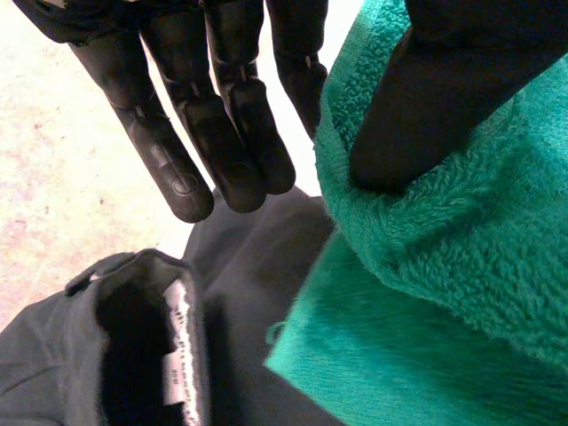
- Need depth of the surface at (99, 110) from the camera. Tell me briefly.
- 0.485 m.
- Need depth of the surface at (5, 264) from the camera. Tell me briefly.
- 0.438 m.
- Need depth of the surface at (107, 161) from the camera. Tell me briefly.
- 0.494 m.
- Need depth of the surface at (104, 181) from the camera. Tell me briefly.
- 0.492 m.
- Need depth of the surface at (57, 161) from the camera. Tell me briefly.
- 0.461 m.
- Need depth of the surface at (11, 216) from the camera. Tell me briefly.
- 0.438 m.
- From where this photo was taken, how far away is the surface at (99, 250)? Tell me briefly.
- Close to 0.494 m.
